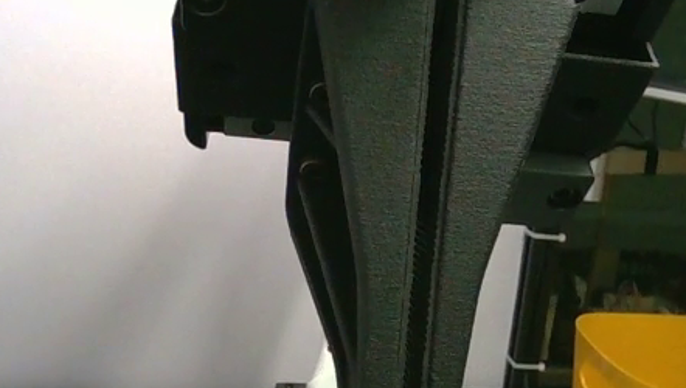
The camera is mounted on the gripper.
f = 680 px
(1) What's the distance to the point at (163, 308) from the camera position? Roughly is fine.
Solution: 77 centimeters
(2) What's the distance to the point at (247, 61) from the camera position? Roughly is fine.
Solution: 14 centimeters
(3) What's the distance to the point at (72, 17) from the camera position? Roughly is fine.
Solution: 71 centimeters
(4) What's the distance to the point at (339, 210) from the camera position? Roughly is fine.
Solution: 14 centimeters
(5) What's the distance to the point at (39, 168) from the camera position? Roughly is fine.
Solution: 73 centimeters
